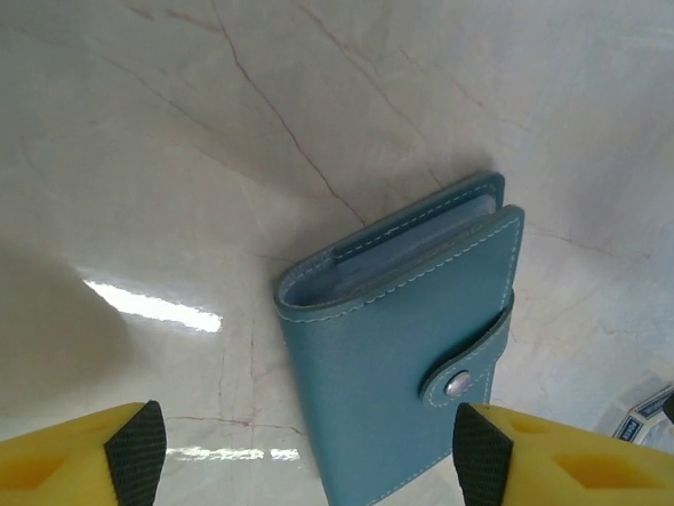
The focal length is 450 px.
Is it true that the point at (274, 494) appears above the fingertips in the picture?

no

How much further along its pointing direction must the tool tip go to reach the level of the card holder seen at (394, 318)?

around 1.0 in

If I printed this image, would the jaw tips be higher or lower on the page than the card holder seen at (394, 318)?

lower

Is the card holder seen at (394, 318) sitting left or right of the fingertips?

right

